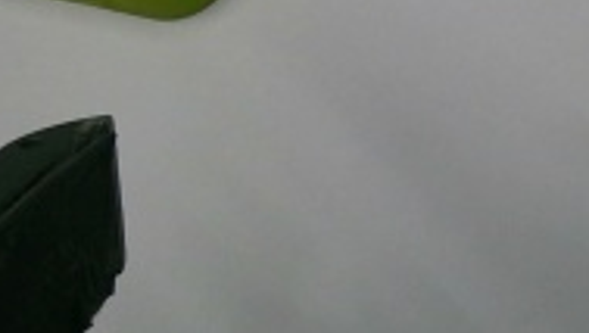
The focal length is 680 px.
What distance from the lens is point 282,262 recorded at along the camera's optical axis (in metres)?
0.158

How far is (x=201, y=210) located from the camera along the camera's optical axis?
167 mm

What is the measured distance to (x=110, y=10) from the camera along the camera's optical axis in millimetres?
205

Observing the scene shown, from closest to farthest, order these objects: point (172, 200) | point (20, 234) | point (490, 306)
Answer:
1. point (20, 234)
2. point (490, 306)
3. point (172, 200)

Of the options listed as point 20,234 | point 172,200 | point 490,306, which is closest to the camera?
point 20,234

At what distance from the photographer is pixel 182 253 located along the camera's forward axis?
162 millimetres

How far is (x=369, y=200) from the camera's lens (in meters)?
0.163

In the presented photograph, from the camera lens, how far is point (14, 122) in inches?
7.39

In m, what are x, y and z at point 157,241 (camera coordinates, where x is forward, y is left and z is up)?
(0.165, 0.031, -0.017)

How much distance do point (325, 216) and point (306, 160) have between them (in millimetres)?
16

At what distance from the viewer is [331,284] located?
0.153m

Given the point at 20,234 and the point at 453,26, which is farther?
the point at 453,26

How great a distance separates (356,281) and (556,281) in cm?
4.4

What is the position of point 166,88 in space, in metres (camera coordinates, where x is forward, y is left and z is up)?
(0.188, 0.034, 0.021)

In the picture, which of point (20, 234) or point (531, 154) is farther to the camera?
point (531, 154)

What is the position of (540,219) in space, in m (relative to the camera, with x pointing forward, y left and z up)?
(0.154, -0.057, -0.012)

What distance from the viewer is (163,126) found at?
0.181 metres

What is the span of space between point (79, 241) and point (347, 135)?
0.099 m

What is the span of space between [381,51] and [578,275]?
0.257 feet

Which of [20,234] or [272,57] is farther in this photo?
[272,57]

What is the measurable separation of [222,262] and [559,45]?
0.349 feet

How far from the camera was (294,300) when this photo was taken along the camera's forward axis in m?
0.153

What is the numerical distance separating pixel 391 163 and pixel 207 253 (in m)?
0.048
